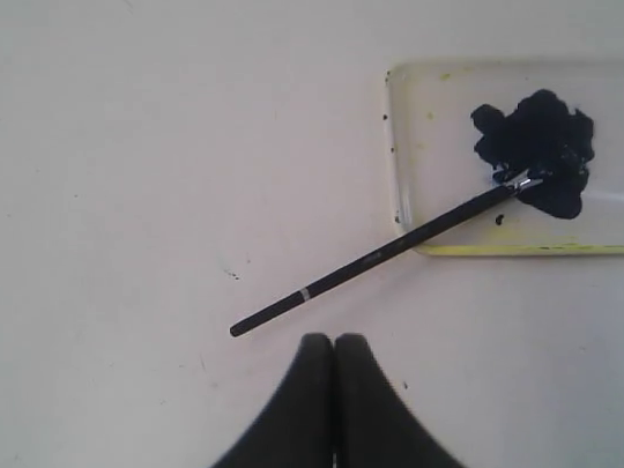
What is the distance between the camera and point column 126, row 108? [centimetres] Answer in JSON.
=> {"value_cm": 50.4}
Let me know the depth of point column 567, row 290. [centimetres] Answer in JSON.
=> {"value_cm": 41.9}
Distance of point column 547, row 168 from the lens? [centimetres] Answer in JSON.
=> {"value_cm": 46.0}
